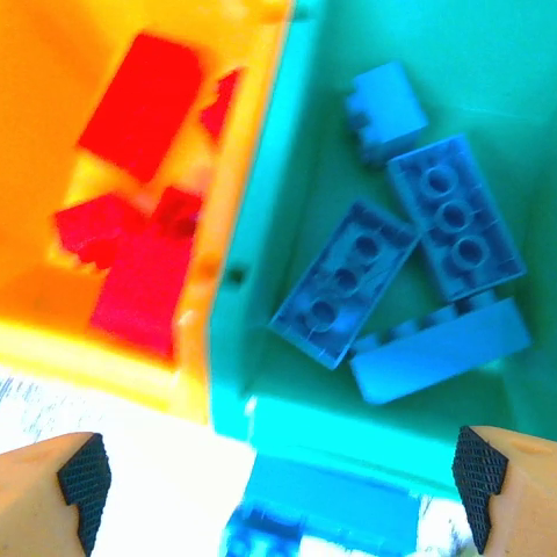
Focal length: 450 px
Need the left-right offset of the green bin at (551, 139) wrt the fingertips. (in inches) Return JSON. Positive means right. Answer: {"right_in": 4.6}
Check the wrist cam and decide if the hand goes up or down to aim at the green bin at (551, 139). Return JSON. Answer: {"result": "up"}
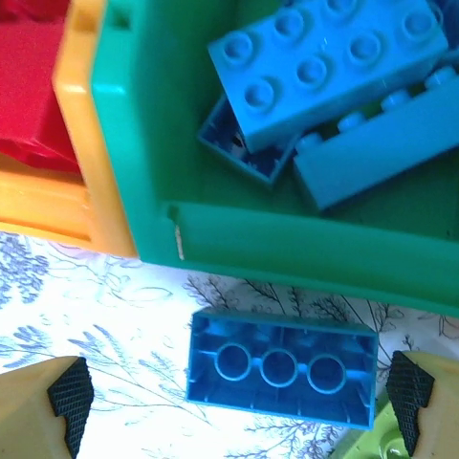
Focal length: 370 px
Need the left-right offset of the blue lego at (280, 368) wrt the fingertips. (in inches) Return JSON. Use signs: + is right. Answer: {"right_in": 0.6}
